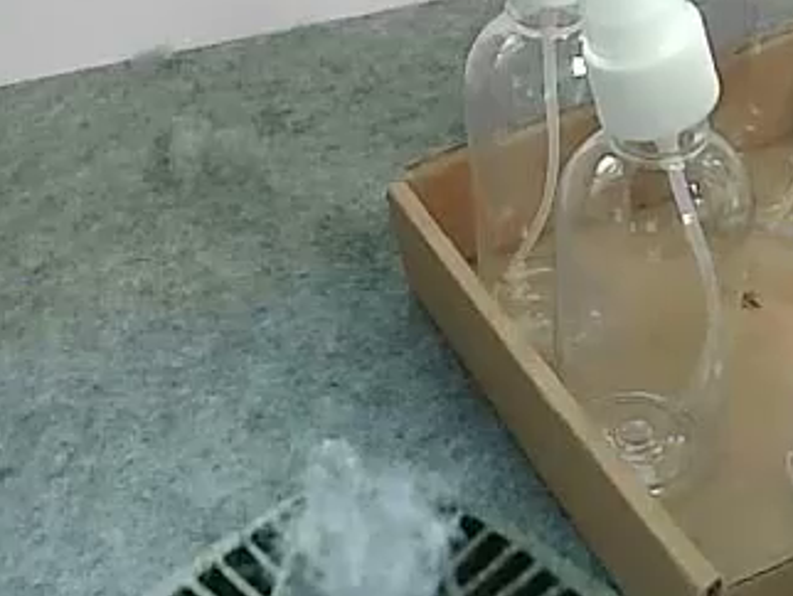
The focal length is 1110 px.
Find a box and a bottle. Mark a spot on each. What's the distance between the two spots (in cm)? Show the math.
Box: pixel (720, 582), depth ≈ 21.9 cm
Bottle: pixel (653, 190), depth ≈ 21.9 cm
Offset across the image ≈ 7.8 cm
Depth offset = 21.9 − 21.9 = 0.0 cm
Distance = √(offset across the image² + depth offset²) = √(7.8² + 0.0²) = 7.8 cm
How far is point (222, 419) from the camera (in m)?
0.32
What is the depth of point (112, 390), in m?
0.33
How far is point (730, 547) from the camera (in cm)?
26.7
